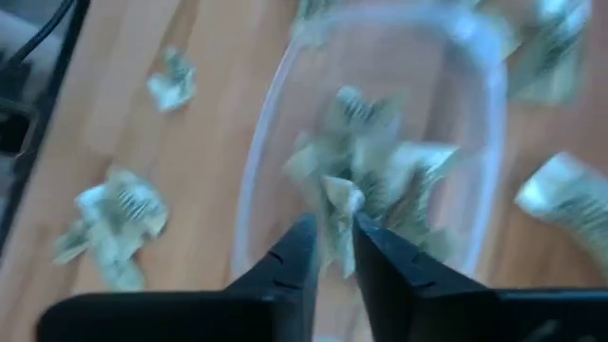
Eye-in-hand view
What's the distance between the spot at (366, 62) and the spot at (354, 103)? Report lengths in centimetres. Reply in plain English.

Roughly 2.8 centimeters in a straight line.

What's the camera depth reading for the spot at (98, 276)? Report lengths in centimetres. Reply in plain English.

It's about 22.5 centimeters away.

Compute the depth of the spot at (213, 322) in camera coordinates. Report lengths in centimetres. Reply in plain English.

Looks like 3.6 centimeters.

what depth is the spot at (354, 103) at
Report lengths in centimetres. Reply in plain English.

Looks like 17.9 centimeters.

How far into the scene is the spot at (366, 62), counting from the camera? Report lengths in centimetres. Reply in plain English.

Somewhere near 18.5 centimeters.

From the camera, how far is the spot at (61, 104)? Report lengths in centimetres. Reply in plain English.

Somewhere near 27.9 centimeters.

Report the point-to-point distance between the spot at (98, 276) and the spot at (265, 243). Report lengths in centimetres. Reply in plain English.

I'd say 14.0 centimeters.

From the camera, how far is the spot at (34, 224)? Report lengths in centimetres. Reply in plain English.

About 26.1 centimeters from the camera.

